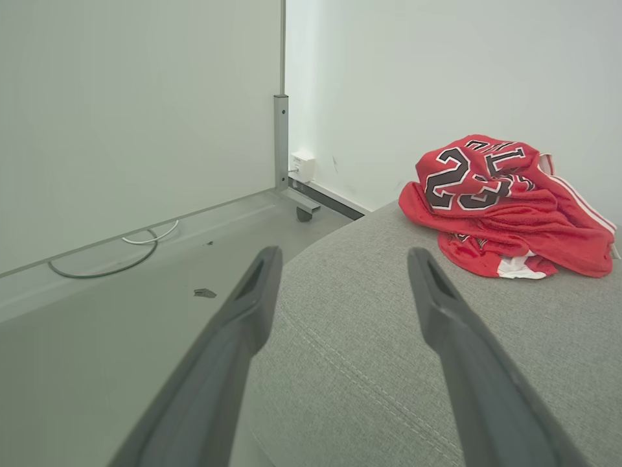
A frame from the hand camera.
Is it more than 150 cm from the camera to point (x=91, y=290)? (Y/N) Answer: N
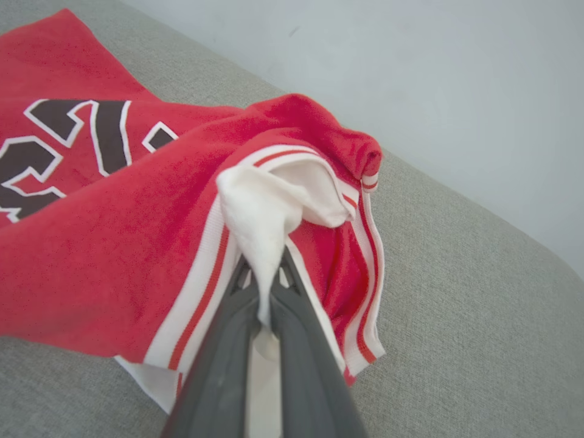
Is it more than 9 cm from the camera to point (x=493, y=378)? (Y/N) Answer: Y
